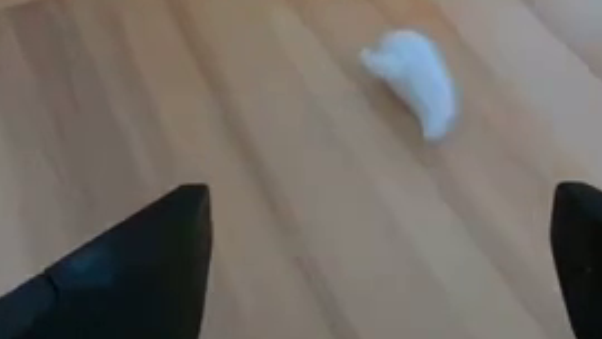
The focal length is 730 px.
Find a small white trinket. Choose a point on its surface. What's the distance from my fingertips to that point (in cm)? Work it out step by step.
Where the fingertips would meet: pixel (382, 213), depth ≈ 10.9 cm
Small white trinket: pixel (404, 61), depth ≈ 17.1 cm
Ahead = object depth - fingertip depth = 17.1 - 10.9 = 6.2 cm
Right of the fingertips ≈ 1.1 cm
Down from the fingertips ≈ -2.5 cm
Distance = sqrt(ahead^2 + right^2 + down^2) = sqrt(6.2^2 + 1.1^2 + (-2.5)^2) = 6.8 cm
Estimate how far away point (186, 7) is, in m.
0.20
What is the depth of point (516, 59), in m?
0.19
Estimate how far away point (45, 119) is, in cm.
16.9
